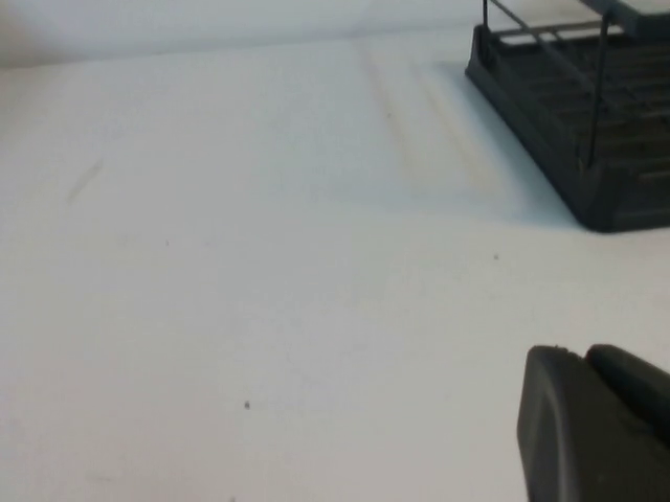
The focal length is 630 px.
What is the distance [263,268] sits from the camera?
381mm

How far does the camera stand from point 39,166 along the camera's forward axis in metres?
0.531

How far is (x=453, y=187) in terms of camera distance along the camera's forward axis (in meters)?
0.428

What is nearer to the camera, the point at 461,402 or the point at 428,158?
the point at 461,402

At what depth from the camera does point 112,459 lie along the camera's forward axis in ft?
0.923

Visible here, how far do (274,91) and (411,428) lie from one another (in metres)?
0.420

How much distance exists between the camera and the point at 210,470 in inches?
10.55

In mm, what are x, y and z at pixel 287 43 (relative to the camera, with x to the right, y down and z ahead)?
(-56, -241, 719)

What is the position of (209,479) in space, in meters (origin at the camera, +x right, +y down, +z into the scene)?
(-0.053, 0.092, 0.264)

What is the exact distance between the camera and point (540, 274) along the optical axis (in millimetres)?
346

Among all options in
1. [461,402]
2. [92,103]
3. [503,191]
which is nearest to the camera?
[461,402]

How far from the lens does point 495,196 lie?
16.30 inches

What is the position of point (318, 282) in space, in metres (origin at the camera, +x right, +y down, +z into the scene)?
(-0.011, 0.015, 0.361)

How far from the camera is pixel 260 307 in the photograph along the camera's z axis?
351 millimetres

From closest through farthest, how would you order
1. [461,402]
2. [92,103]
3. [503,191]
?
[461,402] < [503,191] < [92,103]

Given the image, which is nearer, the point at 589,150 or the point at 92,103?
the point at 589,150

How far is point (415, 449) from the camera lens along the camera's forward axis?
0.263 metres

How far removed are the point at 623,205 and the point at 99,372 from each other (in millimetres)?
299

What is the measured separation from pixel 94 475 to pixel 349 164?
279 millimetres

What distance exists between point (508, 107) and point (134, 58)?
456 millimetres

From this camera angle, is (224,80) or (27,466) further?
(224,80)

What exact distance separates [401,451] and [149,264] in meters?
0.213
